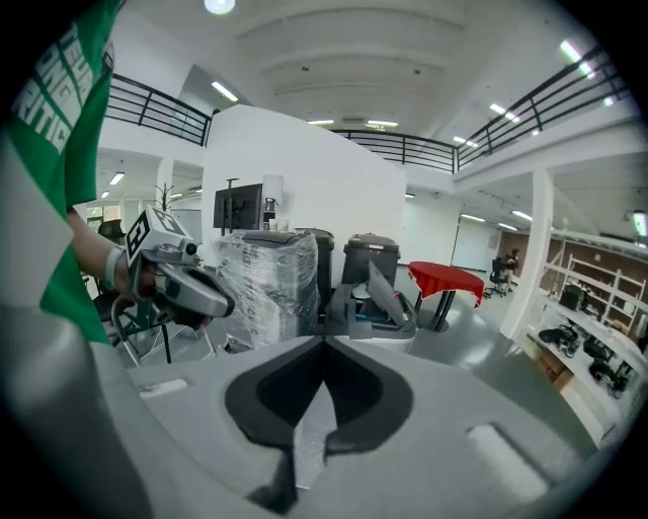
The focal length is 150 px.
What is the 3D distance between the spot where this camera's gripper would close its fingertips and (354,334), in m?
0.72

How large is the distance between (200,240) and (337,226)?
10.703 ft

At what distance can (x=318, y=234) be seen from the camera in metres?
1.58

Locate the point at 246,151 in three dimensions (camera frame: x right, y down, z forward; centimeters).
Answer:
(-136.1, -189.8, 212.7)

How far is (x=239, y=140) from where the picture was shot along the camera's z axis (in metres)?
2.11

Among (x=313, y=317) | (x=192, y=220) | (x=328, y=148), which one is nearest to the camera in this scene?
(x=313, y=317)

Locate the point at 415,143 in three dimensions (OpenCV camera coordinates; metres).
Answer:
(2.225, -2.940, 2.917)

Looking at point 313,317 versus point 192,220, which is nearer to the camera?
point 313,317

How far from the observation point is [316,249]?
1088 mm

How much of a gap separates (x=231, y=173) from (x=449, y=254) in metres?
6.18

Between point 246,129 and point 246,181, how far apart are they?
1032 millimetres

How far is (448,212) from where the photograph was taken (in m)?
3.95

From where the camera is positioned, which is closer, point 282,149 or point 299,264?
point 299,264

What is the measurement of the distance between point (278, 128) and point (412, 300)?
363.1cm

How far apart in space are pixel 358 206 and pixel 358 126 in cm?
537.8

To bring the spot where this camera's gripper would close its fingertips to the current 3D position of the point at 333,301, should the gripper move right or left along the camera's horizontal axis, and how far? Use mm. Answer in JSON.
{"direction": "right", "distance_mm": 56}

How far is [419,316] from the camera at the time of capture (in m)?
1.91

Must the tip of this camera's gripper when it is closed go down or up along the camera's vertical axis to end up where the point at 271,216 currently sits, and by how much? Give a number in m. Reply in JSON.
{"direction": "up", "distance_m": 0.389}

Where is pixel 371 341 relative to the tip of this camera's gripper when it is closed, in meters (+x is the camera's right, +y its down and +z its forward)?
(0.241, 0.356, 0.620)

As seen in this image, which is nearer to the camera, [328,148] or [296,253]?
[296,253]

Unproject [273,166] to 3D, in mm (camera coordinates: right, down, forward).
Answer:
(-809, -1485, 2100)

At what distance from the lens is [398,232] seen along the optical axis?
202.0cm

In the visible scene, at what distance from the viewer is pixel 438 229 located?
4128mm

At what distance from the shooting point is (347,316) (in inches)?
30.76

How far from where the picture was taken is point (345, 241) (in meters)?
2.16

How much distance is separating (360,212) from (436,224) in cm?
365.6

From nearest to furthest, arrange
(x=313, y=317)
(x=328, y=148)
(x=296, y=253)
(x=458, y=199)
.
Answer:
(x=296, y=253)
(x=313, y=317)
(x=328, y=148)
(x=458, y=199)
